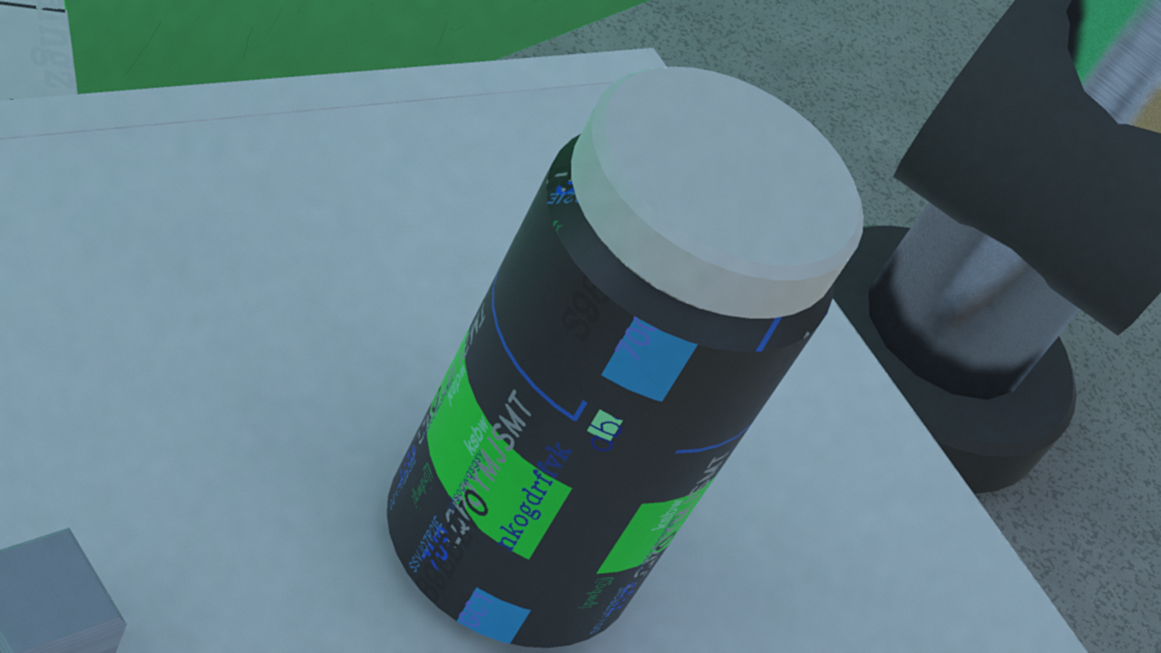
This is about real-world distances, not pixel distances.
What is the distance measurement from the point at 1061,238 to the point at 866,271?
0.13 metres

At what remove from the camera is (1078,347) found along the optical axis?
3.220ft

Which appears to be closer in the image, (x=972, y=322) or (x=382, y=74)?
(x=382, y=74)

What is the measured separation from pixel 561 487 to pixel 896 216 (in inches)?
24.27

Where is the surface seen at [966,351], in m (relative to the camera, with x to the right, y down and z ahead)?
(0.166, 0.011, 0.848)

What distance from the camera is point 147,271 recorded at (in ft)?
1.61

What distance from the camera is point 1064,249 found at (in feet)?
2.58

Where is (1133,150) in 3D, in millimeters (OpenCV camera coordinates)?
(214, -68, 764)

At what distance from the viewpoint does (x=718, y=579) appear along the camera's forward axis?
494 millimetres

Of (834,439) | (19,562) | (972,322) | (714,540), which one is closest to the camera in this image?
(19,562)

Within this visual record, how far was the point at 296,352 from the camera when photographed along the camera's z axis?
1.614ft

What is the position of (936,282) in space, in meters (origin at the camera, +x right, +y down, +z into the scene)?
(0.151, -0.019, 0.839)

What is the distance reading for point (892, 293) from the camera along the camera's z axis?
0.86 meters

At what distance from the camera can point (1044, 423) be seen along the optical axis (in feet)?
2.87

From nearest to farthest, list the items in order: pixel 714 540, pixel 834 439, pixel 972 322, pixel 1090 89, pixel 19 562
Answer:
pixel 19 562
pixel 714 540
pixel 834 439
pixel 1090 89
pixel 972 322

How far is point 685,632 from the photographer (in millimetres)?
478

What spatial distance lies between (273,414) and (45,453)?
0.187 ft

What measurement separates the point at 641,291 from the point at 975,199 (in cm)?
44.6

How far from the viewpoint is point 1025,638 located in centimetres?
52.1

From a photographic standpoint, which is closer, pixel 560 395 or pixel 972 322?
pixel 560 395

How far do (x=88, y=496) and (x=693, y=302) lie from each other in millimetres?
153

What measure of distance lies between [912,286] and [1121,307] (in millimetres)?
97

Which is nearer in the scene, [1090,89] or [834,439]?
[834,439]
